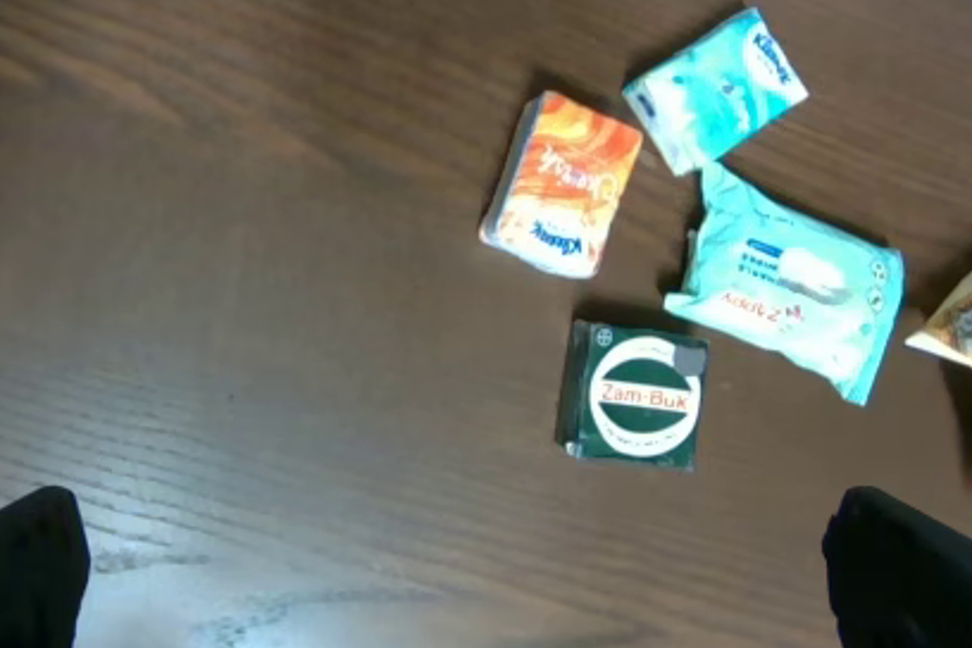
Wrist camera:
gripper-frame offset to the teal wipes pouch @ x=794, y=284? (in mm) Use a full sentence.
Shift 165 millimeters to the right, 102 millimeters down and 256 millimeters forward.
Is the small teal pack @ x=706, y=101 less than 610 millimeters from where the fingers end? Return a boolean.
True
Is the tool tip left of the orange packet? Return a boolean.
True
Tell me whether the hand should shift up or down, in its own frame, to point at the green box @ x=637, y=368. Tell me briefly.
Move down.
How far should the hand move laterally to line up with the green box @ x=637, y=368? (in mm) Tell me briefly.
Estimate: 87 millimeters to the right.
